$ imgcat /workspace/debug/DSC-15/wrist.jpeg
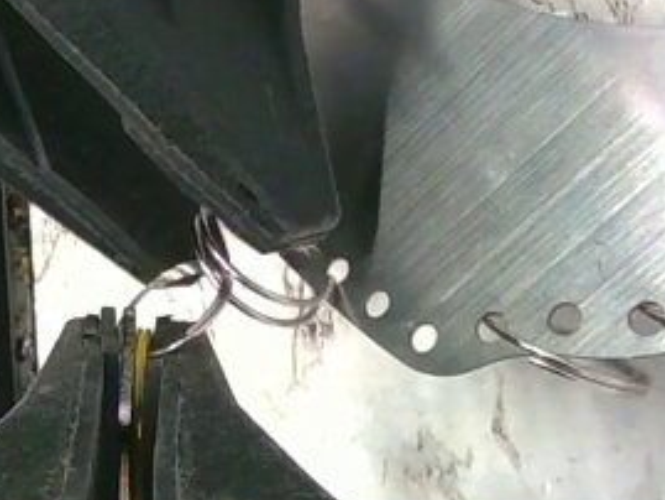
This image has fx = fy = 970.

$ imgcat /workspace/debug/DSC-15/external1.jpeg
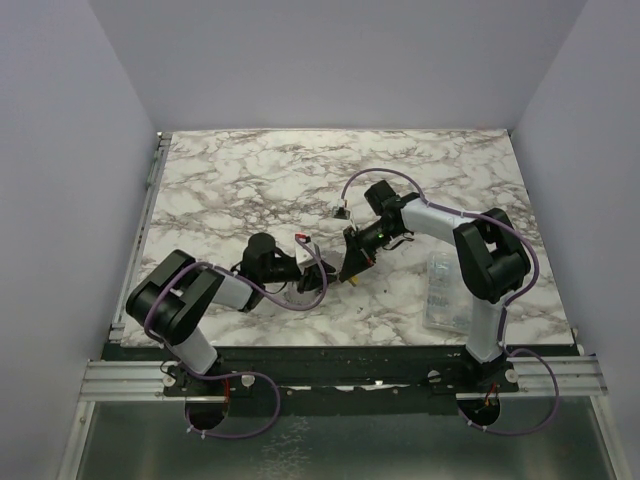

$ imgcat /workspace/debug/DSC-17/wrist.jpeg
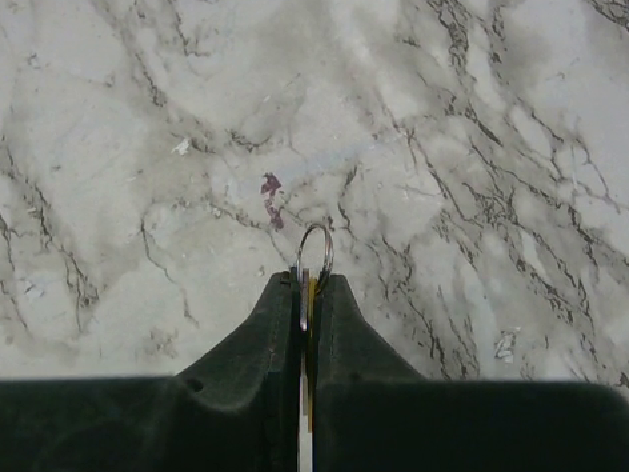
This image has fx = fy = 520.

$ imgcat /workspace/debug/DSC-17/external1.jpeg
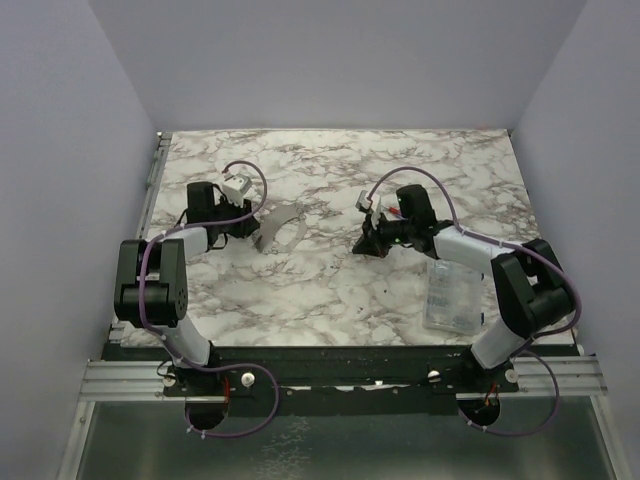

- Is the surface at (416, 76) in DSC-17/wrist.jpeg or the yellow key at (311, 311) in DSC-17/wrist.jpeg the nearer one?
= yellow key at (311, 311) in DSC-17/wrist.jpeg
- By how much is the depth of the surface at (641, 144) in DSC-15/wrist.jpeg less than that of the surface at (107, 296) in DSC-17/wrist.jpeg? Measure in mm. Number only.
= 92
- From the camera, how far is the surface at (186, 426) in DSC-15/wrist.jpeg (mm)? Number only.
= 96
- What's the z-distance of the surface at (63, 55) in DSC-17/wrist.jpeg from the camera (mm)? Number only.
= 259
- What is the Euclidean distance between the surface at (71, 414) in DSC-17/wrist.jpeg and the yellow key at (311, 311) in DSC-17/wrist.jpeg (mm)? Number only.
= 77
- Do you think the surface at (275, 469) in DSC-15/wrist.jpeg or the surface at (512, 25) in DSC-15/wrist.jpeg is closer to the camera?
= surface at (275, 469) in DSC-15/wrist.jpeg
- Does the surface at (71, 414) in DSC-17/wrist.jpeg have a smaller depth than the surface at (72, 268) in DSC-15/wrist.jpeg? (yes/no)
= yes
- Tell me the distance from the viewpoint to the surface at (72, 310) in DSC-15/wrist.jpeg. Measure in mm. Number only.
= 279
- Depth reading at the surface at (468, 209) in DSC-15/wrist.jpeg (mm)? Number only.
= 154
